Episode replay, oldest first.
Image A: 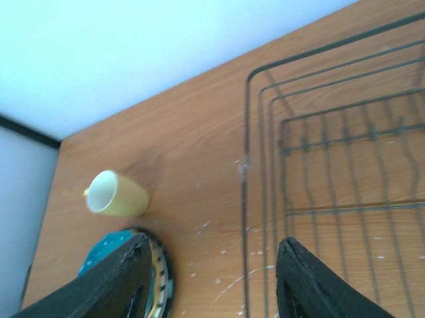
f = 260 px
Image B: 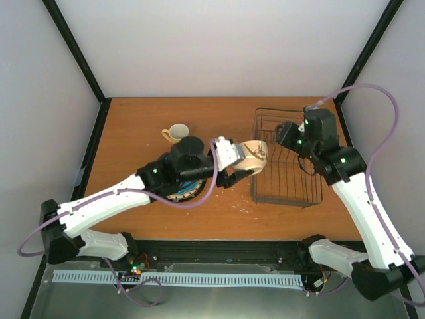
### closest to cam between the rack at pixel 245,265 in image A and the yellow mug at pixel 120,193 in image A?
Going with the rack.

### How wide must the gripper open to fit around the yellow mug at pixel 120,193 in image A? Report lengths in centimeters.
7.7cm, roughly.

